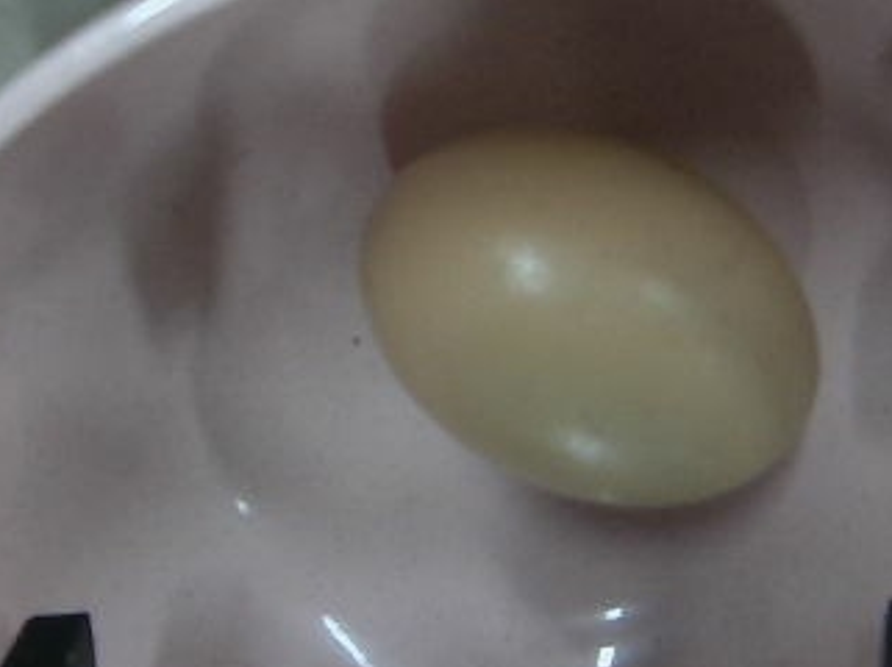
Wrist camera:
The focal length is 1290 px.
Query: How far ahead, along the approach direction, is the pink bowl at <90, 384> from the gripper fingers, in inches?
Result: 0.2 in
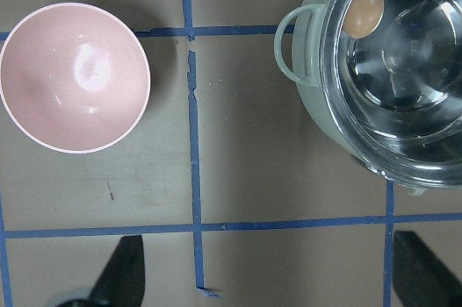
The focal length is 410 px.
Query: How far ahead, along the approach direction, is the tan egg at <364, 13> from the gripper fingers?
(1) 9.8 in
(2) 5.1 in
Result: 1
